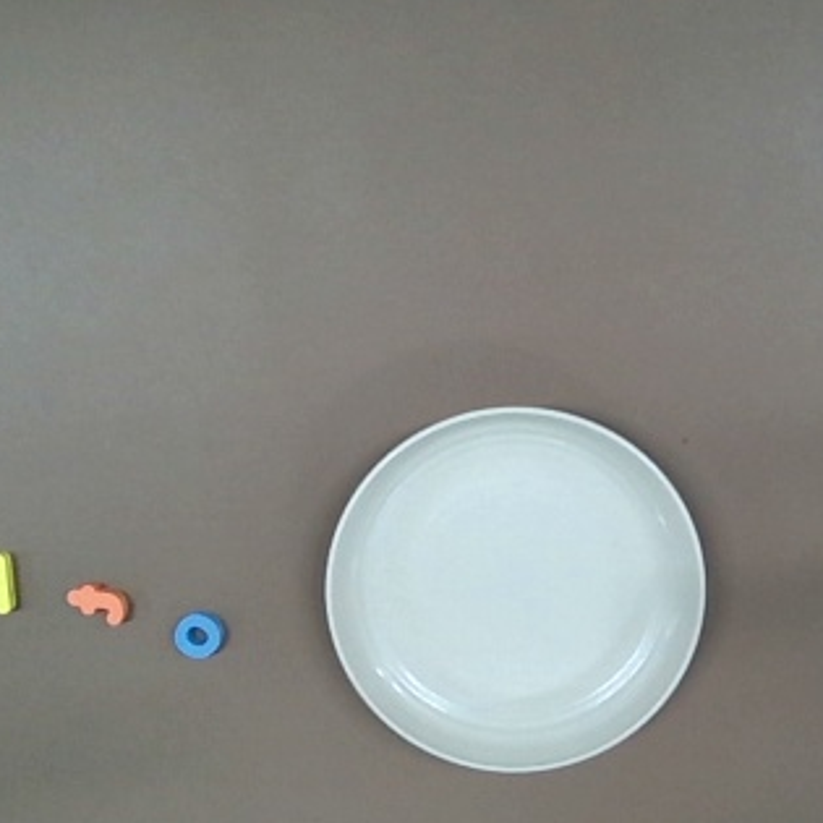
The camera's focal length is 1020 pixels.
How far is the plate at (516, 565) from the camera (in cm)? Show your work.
Actual span ≈ 19.7 cm
Opposite edges: (327, 590), (704, 590)
Span in the image = 704 - 327 = 377 px
Depth = focal length * actual span / span in the image = 1020 * 19.7 / 377 = 53.3 cm
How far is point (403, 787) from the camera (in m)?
0.574
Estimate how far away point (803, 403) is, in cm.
53.5
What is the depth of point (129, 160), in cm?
50.7
